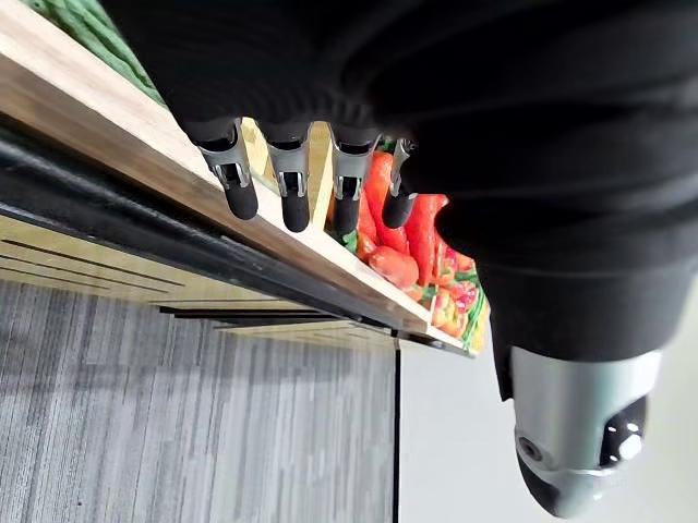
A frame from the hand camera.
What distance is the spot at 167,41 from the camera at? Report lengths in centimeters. About 6.1 centimeters.
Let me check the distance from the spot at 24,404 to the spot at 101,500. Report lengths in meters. About 0.269 meters apart.
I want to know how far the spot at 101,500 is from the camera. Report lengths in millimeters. Depth: 689 millimeters.
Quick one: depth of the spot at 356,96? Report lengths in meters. 0.068 meters from the camera.
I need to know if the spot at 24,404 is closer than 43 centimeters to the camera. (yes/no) No.
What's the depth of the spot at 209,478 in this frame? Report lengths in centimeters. I'd estimate 89.9 centimeters.
